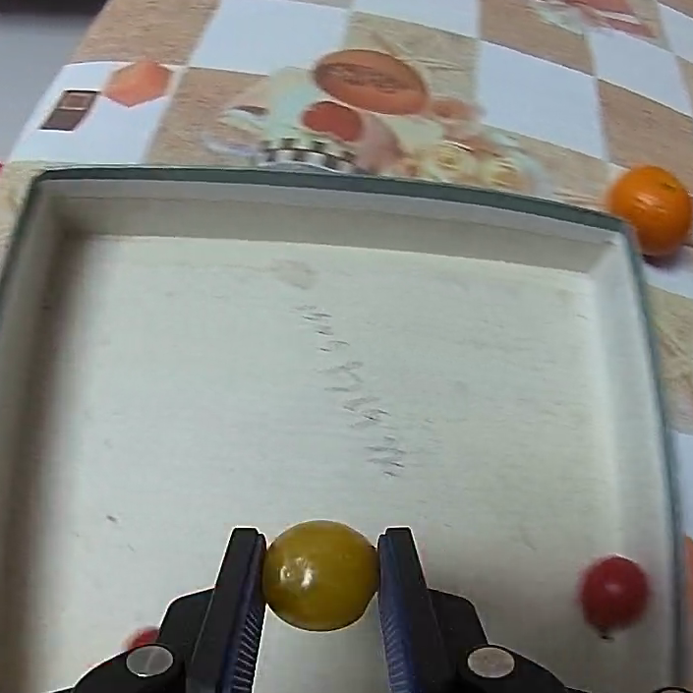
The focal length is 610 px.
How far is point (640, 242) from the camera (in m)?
0.218
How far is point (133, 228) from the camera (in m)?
0.204
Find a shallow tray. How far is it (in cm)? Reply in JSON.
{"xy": [647, 349], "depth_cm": 18.6}
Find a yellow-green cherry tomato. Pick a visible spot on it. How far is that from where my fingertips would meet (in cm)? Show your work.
Where the fingertips would meet: pixel (321, 548), depth ~ 13.1 cm
Yellow-green cherry tomato: pixel (322, 574), depth ~ 11.1 cm
Ahead = object depth - fingertip depth = 11.1 - 13.1 = -2.0 cm
Right of the fingertips ~ 0.0 cm
Down from the fingertips ~ 0.0 cm
Straight-line distance = sqrt(ahead**2 + right**2 + down**2) = sqrt((-2.0)**2 + 0.0**2 + 0.0**2) = 2.0 cm
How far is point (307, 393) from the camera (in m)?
0.192
